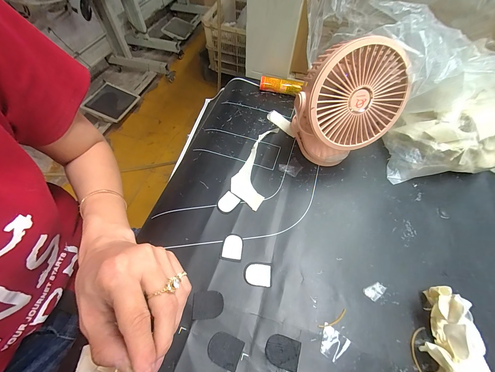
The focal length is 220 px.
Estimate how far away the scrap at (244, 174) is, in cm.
35.1
